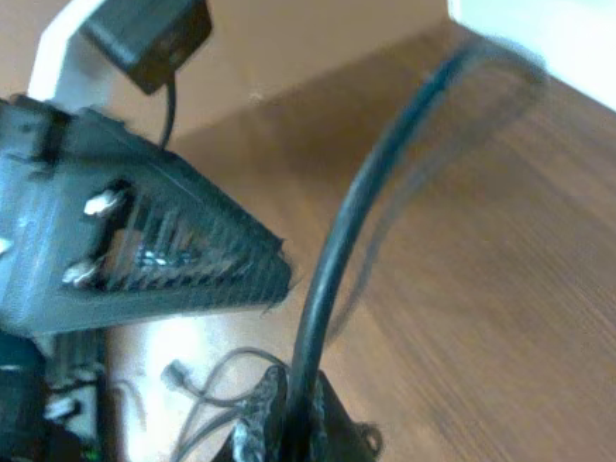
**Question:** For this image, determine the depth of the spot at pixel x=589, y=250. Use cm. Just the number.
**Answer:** 49.5

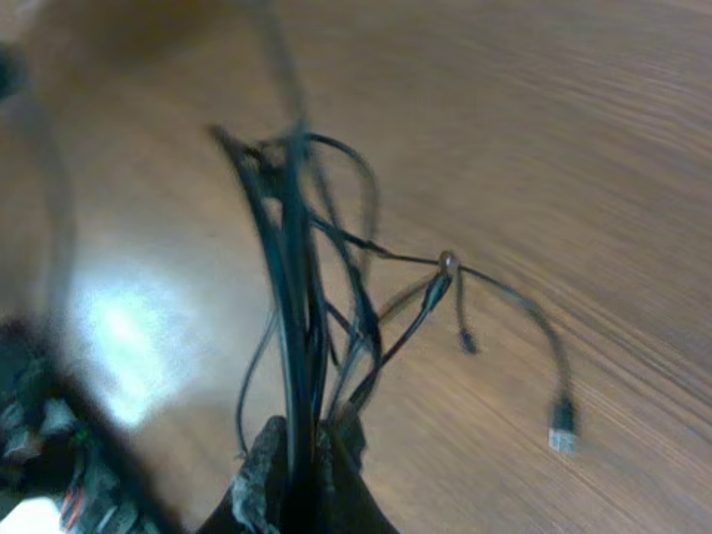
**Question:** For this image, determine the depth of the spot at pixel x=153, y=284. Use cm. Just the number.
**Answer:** 49.1

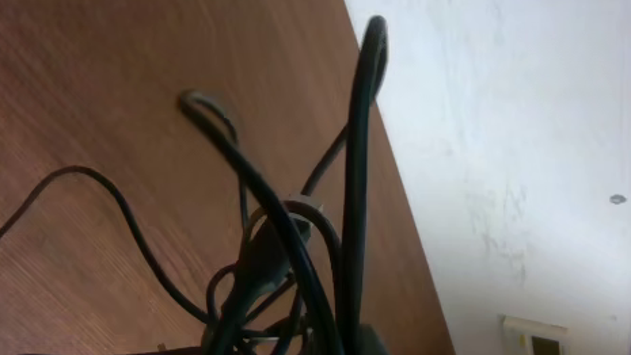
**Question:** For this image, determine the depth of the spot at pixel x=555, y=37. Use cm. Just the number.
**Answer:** 49.3

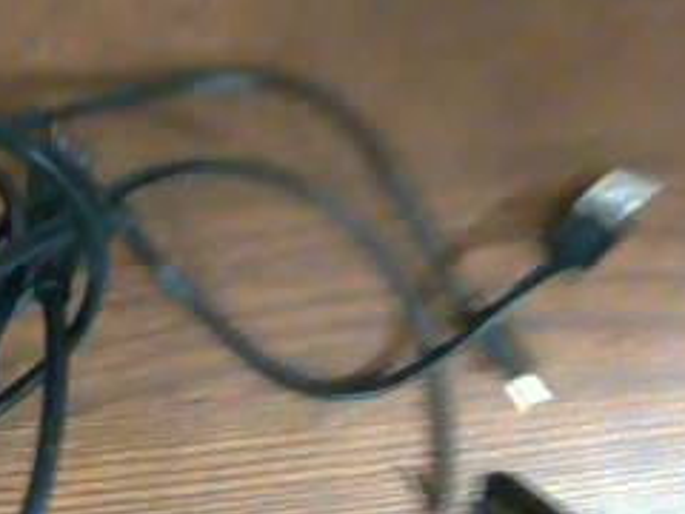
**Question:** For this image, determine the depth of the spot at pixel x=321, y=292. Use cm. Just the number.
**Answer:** 21.0

